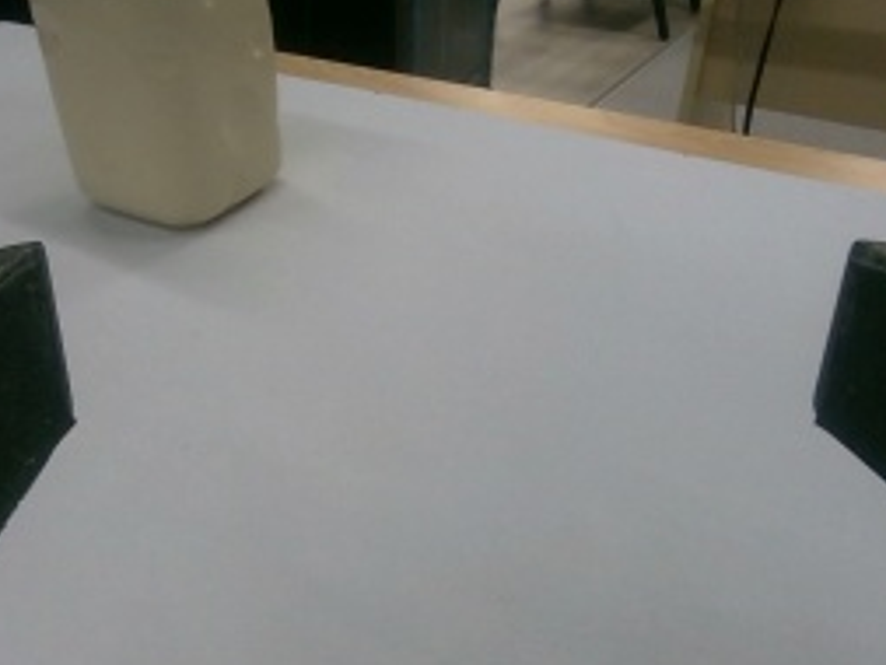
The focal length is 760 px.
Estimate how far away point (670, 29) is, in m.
3.293
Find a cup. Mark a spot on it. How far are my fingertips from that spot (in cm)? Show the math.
Where the fingertips would meet: at (447, 331), depth ≈ 11.2 cm
Cup: at (148, 12), depth ≈ 29.1 cm
Forward = object depth - fingertip depth = 29.1 - 11.2 = 17.9 cm
Right of the fingertips ≈ -10.0 cm
Down from the fingertips ≈ -11.2 cm
Straight-line distance = √(forward² + right² + down²) = √(17.9² + (-10.0)² + (-11.2)²) = 23.4 cm
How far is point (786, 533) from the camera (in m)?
0.202
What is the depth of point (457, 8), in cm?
195.1
